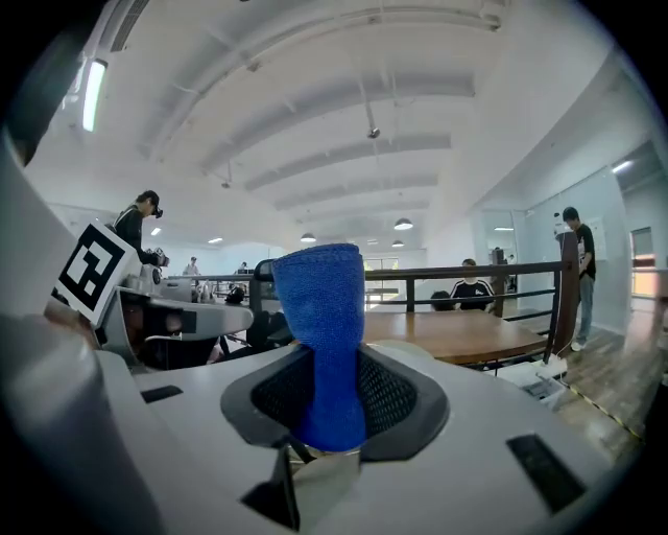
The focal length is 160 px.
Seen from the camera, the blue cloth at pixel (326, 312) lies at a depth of 3.6 inches.
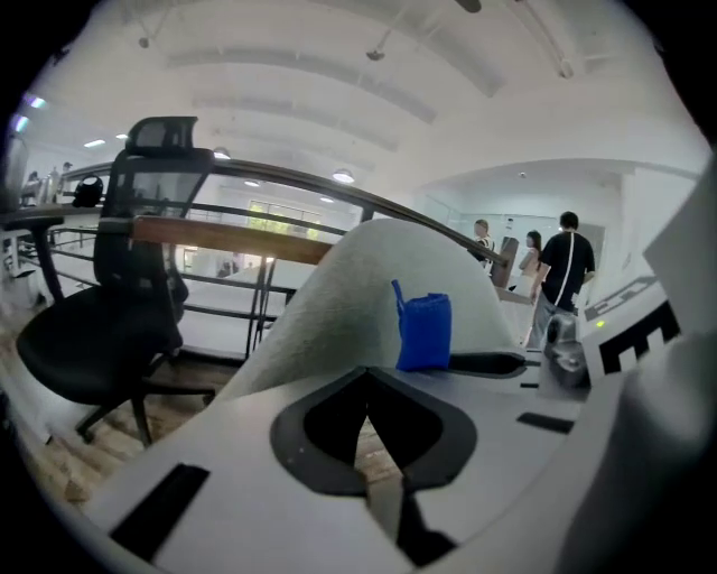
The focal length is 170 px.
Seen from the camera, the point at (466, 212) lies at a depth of 147.7 inches.
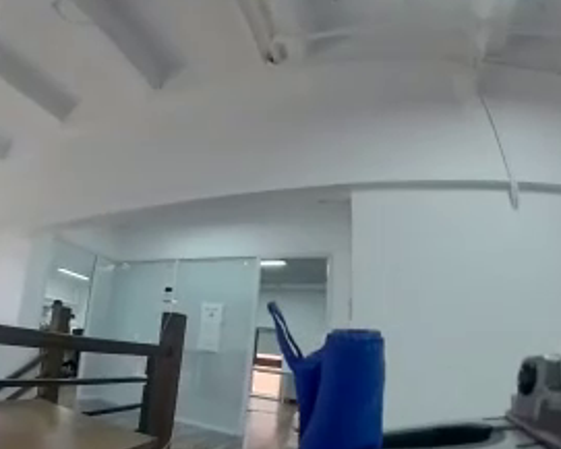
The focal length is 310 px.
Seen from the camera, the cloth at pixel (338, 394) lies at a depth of 5.0 inches.
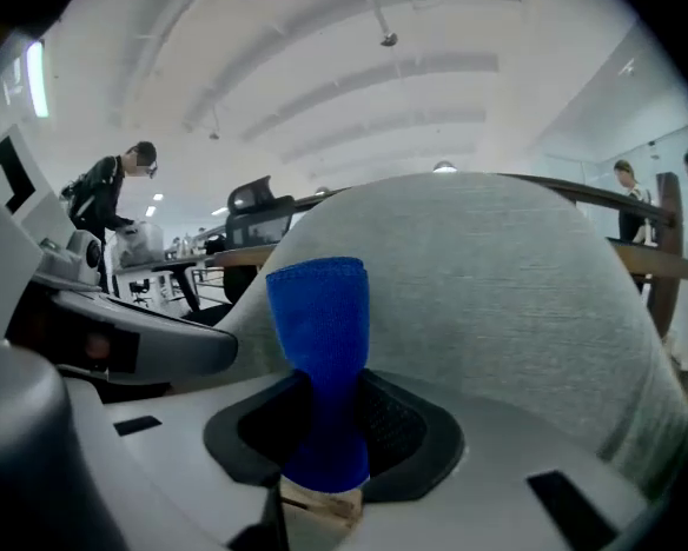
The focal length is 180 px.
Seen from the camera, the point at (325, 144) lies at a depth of 158.6 inches.
